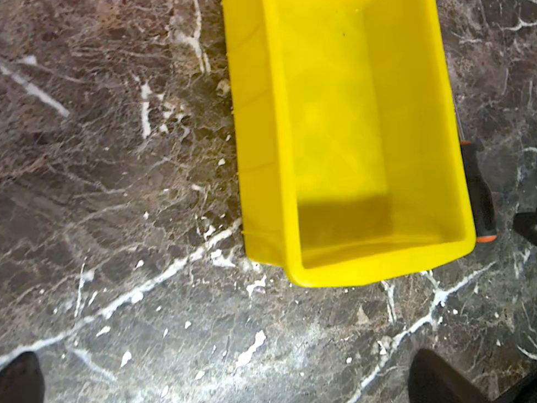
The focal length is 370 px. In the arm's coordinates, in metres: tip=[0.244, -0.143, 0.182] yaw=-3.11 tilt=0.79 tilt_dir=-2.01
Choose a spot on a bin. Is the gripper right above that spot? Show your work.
Bin: at (345, 97)
Going straight down, the gripper lands at: (112, 296)
Error right in the image ≈ 0.207 m
Error up in the image ≈ 0.162 m
Image right, in the arm's axes = (cos(yaw), sin(yaw)) = (cos(-3.11), sin(-3.11)) = (-1.000, -0.032)
Image up, in the arm's axes = (-sin(yaw), cos(yaw)) = (0.032, -1.000)
Move = error right × image right + error up × image up = 0.207 × (-1.000, -0.032) + 0.162 × (0.032, -1.000) = (-0.202, -0.169) m
New position = tip + move = (0.244, -0.143) + (-0.202, -0.169) = (0.042, -0.312) m
Distance to move = √((-0.202)² + (-0.169)²) = 0.263 m
Lined up (within 0.02 m)? 0.263 ≥ 0.02, so no
